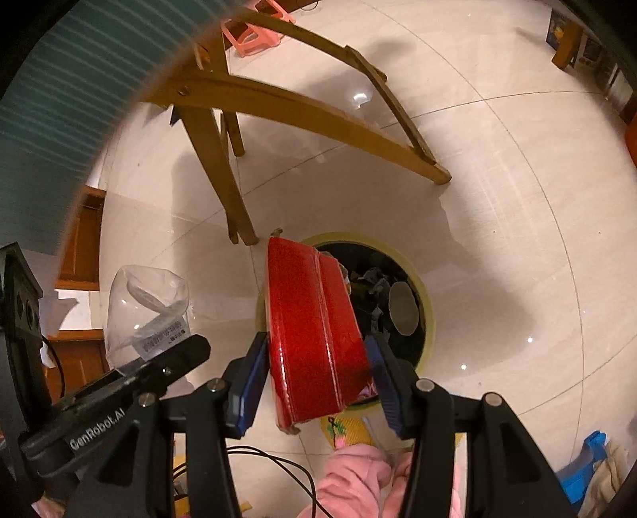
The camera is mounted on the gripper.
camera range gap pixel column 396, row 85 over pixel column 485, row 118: 9.4 centimeters
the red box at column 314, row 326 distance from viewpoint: 10.8 centimeters
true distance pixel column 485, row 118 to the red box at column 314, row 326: 68.0 centimeters
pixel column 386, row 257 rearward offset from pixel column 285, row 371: 21.0 centimeters
